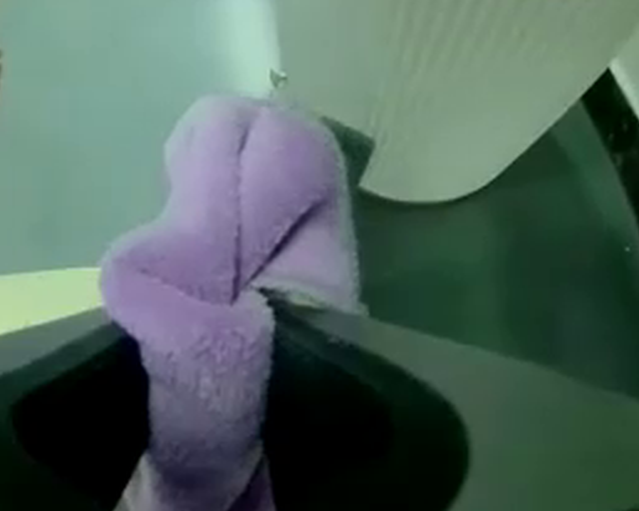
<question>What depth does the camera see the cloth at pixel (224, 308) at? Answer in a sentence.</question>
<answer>The camera is 3.3 inches from the cloth at pixel (224, 308).</answer>
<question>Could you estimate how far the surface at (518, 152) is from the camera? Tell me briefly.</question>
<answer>Around 18.0 inches.</answer>
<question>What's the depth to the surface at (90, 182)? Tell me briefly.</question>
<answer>Depth: 22.3 inches.</answer>
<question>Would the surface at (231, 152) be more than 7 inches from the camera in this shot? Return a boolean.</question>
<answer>false</answer>
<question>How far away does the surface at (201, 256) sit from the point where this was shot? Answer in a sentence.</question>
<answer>It's about 3.3 inches away.</answer>
